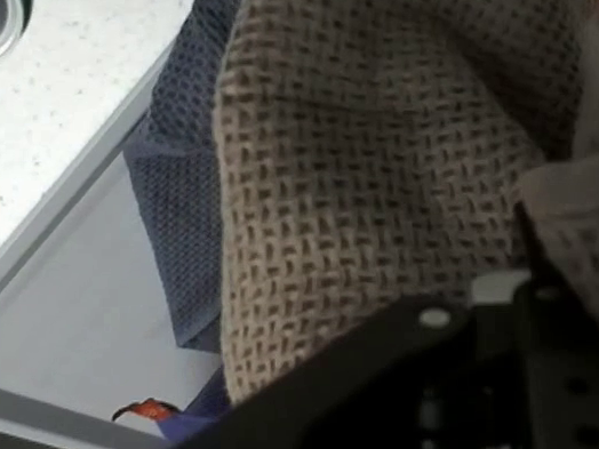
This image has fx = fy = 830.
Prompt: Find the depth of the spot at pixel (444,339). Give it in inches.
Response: approx. 4.5 in

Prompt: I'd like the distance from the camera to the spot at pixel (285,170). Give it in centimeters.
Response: approx. 15.8 cm

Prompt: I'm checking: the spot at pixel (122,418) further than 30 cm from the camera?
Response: yes

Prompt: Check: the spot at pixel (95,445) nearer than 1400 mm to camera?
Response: yes

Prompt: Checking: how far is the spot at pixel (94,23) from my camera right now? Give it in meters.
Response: approx. 0.411 m

